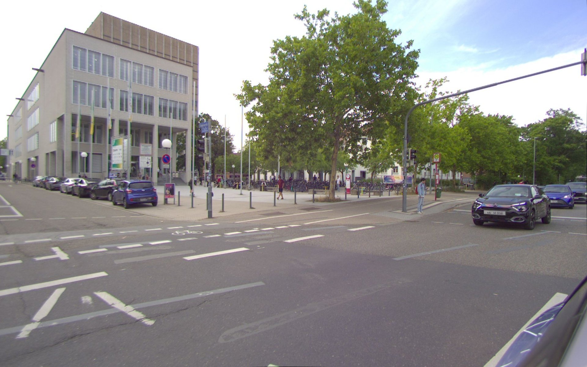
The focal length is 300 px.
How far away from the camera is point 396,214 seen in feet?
47.7

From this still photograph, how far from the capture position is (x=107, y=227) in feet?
32.6

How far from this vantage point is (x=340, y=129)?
21.4 meters

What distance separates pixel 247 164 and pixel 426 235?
42.2 metres

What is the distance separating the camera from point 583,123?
194 ft

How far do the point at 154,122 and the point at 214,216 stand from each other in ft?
126

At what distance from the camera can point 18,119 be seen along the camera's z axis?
76.7 metres

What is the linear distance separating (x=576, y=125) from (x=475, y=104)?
134 feet

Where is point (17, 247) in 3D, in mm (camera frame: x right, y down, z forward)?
(-5928, 1422, 6624)

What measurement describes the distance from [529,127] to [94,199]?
3180 inches

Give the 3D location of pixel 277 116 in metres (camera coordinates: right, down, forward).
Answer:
(-0.62, -3.07, 15.14)

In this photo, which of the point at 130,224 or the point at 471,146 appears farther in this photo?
the point at 471,146

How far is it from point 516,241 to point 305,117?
38.3ft

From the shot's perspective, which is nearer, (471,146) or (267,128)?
(267,128)

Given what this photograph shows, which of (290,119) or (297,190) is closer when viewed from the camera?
(290,119)

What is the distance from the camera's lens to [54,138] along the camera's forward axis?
4314cm

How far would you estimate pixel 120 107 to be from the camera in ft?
140

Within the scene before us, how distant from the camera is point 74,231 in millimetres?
8933

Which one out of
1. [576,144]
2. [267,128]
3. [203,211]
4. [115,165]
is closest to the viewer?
[203,211]

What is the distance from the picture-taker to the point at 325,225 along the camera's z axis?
10831 mm

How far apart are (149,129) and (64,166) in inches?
588

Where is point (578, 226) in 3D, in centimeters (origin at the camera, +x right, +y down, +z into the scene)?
(1003, 156, 1052)

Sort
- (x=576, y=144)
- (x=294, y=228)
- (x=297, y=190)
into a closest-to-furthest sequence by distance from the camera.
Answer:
1. (x=294, y=228)
2. (x=297, y=190)
3. (x=576, y=144)
